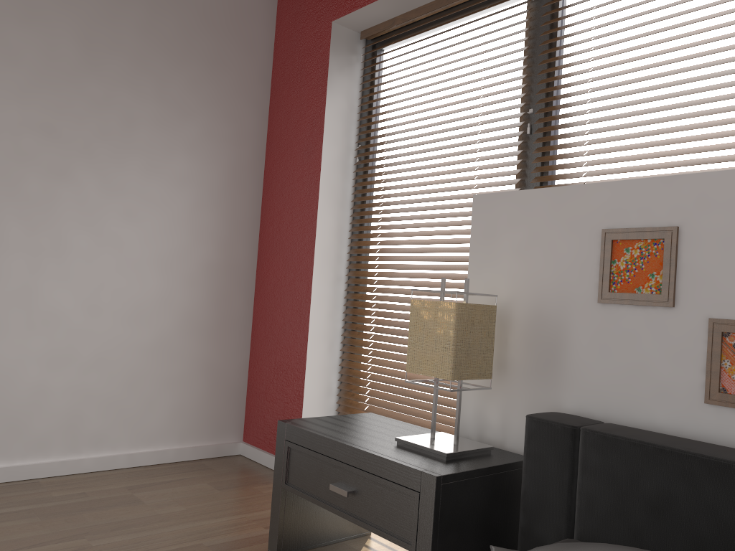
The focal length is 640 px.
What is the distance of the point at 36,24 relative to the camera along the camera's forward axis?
8.50 ft

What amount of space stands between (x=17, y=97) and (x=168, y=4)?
0.82 metres

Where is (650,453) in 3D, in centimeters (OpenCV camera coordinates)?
(62, 39, 140)

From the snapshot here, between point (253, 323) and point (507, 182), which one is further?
point (253, 323)

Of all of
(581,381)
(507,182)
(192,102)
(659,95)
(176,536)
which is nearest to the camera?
(581,381)

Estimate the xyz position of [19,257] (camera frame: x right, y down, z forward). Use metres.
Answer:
(-1.41, -0.07, 2.57)

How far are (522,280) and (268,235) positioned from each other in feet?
5.39

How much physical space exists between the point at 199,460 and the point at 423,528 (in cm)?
181

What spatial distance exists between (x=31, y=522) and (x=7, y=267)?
39.4 inches

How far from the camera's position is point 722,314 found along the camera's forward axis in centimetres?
148

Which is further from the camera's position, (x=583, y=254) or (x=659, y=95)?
(x=659, y=95)

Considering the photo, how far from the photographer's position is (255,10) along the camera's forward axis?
3.25 metres

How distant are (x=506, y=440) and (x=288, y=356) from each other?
1344 mm

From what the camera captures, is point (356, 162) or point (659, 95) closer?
point (659, 95)

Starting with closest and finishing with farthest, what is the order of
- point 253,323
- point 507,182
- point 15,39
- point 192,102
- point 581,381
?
point 581,381 < point 507,182 < point 15,39 < point 192,102 < point 253,323

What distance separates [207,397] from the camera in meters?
3.12

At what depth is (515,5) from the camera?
2.38 metres

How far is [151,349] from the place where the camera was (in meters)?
2.93

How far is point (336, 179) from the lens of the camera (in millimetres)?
2981

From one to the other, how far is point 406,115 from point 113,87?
129 centimetres

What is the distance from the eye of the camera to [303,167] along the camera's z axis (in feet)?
9.94

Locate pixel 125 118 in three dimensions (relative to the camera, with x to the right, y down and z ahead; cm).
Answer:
(-107, -70, 283)

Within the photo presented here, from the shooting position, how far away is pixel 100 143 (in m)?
2.77
